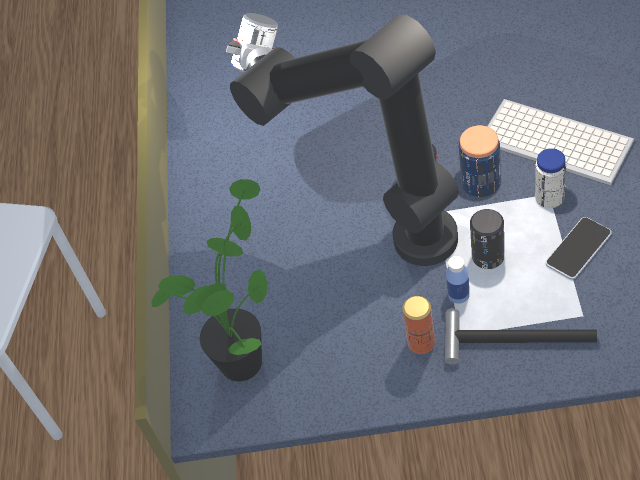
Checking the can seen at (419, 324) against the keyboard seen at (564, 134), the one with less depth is the can.
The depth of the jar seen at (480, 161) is 2.3 m.
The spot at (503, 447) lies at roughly 2.8 m from the camera.
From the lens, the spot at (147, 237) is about 2.3 m away.
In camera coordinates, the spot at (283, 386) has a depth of 2.2 m.
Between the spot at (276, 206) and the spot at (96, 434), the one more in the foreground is the spot at (276, 206).
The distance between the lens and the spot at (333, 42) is 2.8 m.
